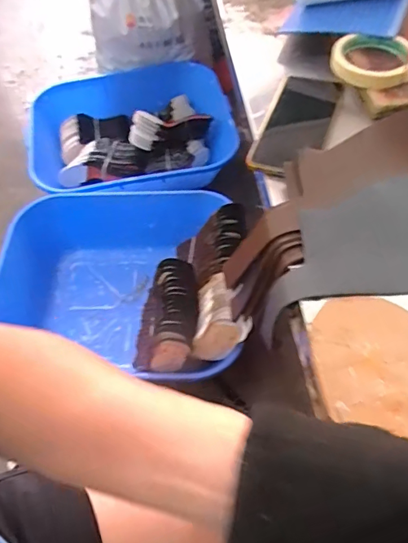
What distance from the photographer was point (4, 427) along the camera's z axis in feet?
0.858

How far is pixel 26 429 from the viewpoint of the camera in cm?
25.8

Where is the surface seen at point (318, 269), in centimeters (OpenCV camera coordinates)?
(10.2, -0.2, 39.7)

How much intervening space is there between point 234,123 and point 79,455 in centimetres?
123.9

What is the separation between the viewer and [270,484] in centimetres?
18.0

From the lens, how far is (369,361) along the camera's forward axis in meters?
0.350

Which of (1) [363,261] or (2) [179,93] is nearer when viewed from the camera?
(1) [363,261]

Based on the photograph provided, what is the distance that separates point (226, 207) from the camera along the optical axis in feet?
3.548

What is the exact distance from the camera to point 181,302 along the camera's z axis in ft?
3.145

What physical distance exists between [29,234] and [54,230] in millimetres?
69

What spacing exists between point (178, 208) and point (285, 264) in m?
0.816

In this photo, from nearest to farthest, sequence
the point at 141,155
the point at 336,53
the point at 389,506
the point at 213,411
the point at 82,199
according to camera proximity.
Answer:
the point at 389,506 < the point at 213,411 < the point at 336,53 < the point at 82,199 < the point at 141,155

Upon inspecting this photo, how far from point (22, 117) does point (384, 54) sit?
4.925 ft

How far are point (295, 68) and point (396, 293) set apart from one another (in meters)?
0.364

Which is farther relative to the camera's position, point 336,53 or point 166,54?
point 166,54

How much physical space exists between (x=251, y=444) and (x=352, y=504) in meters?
0.045

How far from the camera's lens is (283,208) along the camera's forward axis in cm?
43.3

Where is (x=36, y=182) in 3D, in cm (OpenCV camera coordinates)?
(-47.2, -25.2, 128.0)

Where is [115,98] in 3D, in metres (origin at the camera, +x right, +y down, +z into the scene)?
(-0.312, -0.610, 1.593)

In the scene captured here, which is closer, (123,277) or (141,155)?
(123,277)

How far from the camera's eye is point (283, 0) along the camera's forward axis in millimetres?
658

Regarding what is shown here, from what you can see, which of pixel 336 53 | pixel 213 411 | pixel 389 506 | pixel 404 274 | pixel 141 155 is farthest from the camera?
pixel 141 155

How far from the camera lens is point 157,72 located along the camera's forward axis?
154.1cm
